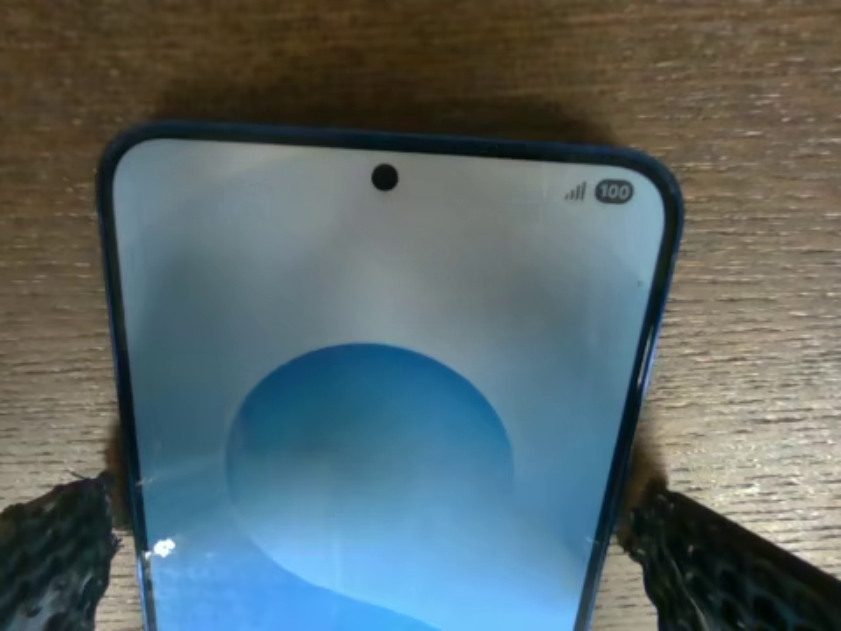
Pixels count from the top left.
### How far from the tips of my gripper is the phone at (388, 290) in inches?
around 1.6 in

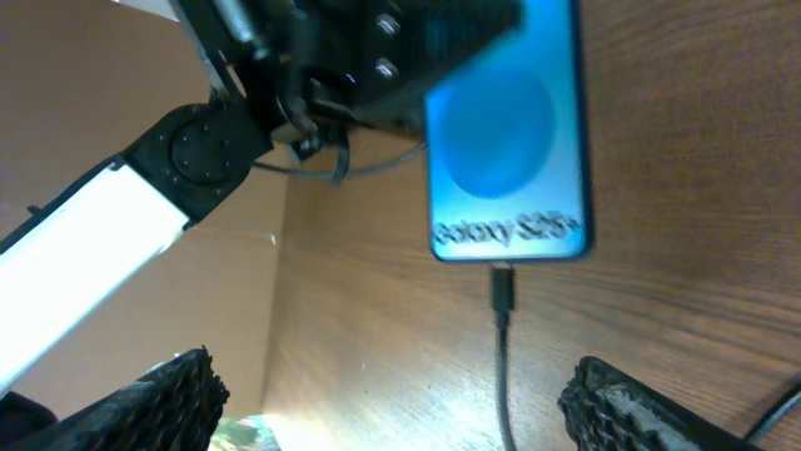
### How far from the tips of my gripper is the phone at (510, 206) in inches?
around 3.8 in

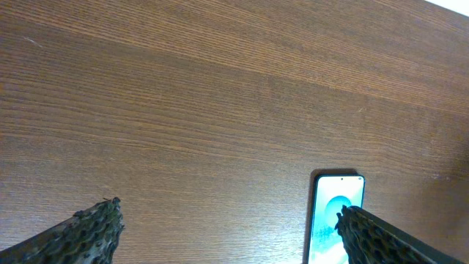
### How far from the tips of my gripper is the phone at (339, 189) in inches?
around 10.5 in

